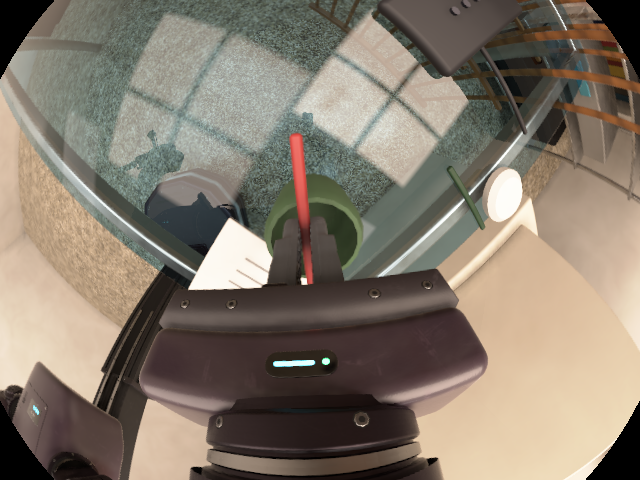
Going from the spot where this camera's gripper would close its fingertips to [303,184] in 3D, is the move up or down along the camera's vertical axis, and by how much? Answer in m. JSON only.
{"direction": "up", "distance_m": 0.027}

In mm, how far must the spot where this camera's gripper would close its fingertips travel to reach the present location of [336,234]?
102

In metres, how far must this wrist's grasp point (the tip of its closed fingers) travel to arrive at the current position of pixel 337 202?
0.037

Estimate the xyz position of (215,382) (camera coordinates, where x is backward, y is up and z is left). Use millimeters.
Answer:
(-44, -38, 28)

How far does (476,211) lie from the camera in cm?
26.8

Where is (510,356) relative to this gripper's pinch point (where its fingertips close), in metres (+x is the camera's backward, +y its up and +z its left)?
(-0.129, -0.265, -0.431)

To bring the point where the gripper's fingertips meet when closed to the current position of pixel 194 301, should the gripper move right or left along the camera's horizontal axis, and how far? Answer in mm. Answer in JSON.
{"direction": "left", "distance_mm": 37}

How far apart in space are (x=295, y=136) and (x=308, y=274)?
0.347 ft

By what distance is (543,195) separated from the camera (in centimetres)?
104.0

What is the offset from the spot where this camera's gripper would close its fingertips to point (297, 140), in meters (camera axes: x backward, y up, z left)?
(0.043, 0.052, 0.003)

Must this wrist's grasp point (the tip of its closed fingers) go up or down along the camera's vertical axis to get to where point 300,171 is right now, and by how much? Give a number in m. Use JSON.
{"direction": "up", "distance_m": 0.035}

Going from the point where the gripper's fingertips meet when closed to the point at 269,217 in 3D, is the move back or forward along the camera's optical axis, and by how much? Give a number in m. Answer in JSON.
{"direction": "forward", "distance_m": 0.025}

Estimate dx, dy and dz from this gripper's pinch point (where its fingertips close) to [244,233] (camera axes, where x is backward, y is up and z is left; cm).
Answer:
(-10.9, 0.0, 8.9)

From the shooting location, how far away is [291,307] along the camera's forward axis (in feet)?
0.224

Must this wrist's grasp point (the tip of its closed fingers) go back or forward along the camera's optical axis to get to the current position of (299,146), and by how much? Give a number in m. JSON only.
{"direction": "back", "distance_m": 0.041}

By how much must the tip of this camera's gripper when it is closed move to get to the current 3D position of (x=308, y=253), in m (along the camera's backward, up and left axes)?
(0.000, -0.019, -0.002)

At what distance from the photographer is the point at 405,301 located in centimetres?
6.6

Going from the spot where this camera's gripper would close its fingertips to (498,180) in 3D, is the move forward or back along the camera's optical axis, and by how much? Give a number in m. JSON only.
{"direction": "forward", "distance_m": 0.065}
